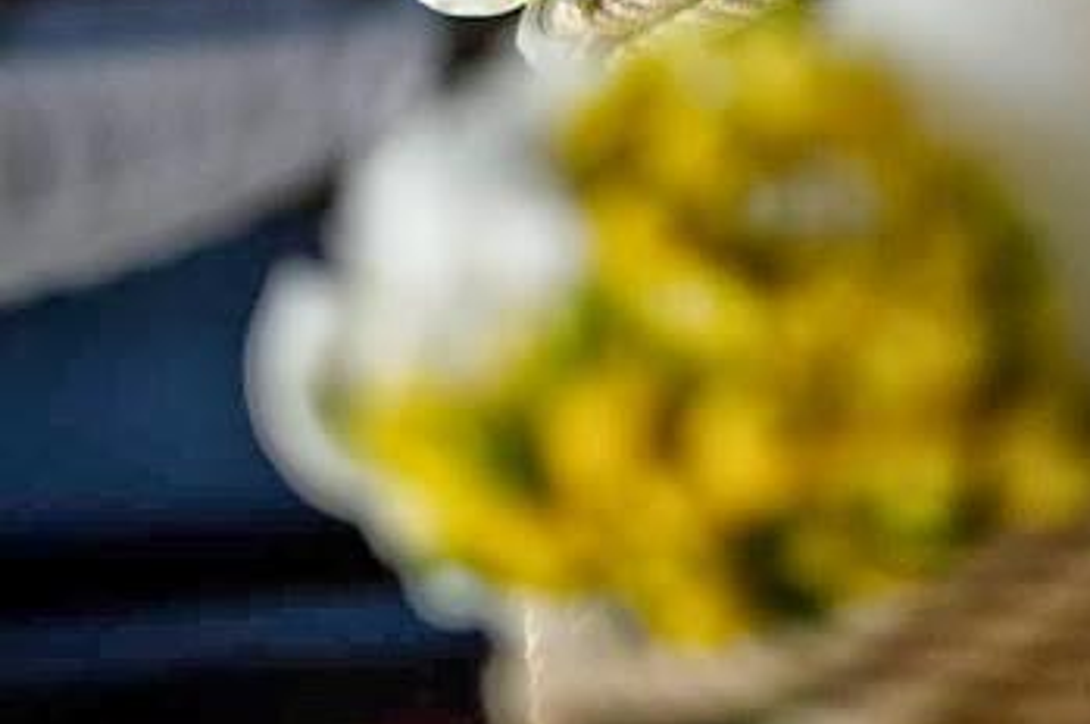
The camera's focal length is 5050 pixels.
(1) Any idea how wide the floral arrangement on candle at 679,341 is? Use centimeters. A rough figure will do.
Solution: 15
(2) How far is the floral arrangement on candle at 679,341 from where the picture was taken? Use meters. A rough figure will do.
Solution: 0.95
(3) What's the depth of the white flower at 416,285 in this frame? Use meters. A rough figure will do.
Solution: 0.97
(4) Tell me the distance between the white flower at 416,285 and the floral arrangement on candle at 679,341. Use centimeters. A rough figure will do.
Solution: 5
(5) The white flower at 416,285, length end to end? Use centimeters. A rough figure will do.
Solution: 9
